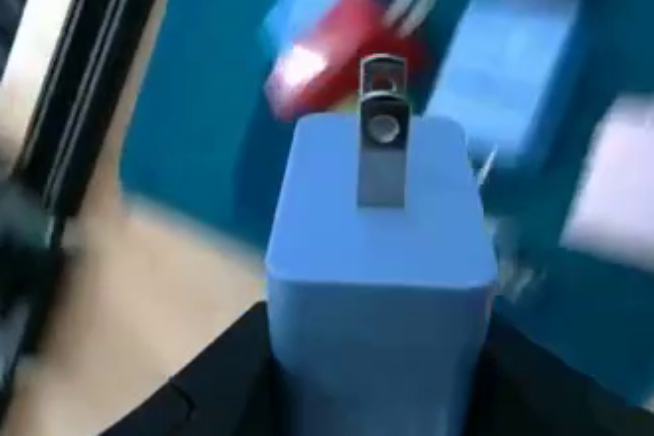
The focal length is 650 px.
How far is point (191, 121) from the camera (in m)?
0.333
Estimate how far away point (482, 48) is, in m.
0.242
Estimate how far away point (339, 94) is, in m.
0.276
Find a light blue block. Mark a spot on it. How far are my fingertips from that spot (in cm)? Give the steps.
Where the fingertips would meet: pixel (368, 329), depth ≈ 10.9 cm
Light blue block: pixel (381, 274), depth ≈ 7.4 cm
Ahead = object depth − fingertip depth = 7.4 − 10.9 = -3.5 cm
Right of the fingertips ≈ -0.2 cm
Down from the fingertips ≈ -1.2 cm
Total distance = √(ahead² + right² + down²) = √((-3.5)² + (-0.2)² + (-1.2)²) = 3.7 cm
